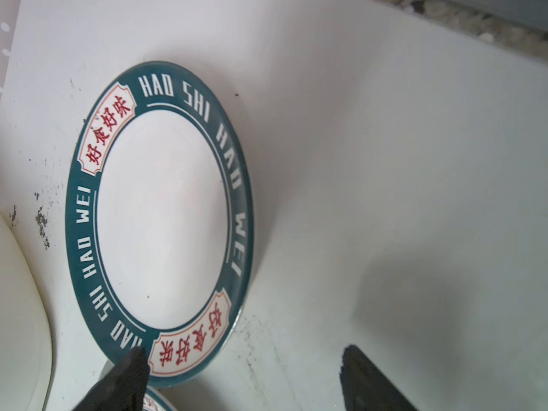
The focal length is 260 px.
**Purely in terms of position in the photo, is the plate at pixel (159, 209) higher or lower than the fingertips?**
higher

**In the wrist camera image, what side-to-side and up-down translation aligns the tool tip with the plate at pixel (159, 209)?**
left: 5.6 cm and up: 0.8 cm

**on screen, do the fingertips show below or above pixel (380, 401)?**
above

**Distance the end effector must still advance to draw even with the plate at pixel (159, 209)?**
9.8 cm

